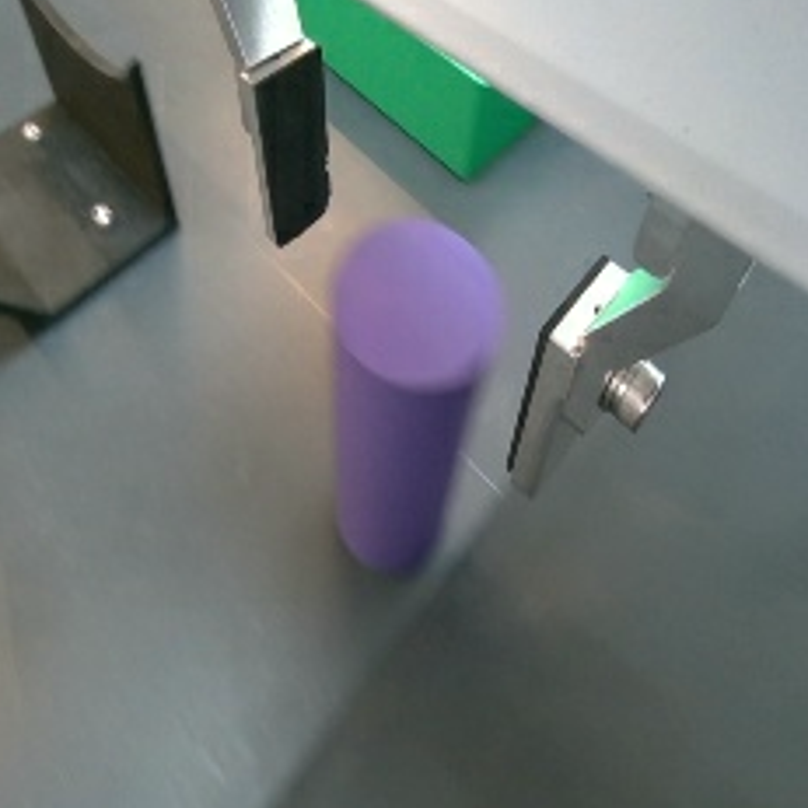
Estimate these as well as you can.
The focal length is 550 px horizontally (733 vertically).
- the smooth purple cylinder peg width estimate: 4.1 centimetres
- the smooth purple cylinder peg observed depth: 15.7 centimetres
